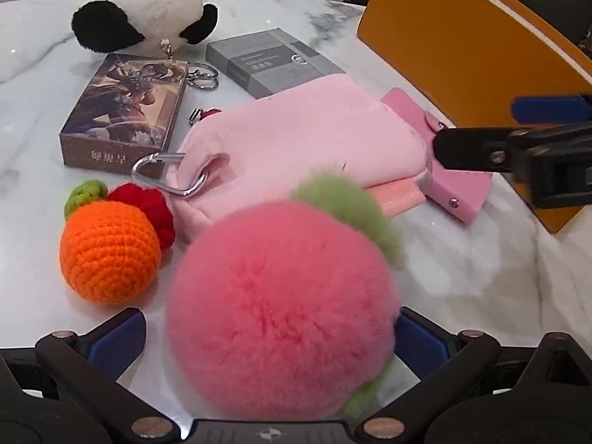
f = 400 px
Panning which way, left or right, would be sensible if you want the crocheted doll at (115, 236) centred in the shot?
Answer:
left
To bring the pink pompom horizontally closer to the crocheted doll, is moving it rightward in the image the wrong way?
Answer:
yes
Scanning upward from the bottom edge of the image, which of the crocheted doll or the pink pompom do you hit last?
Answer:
the crocheted doll
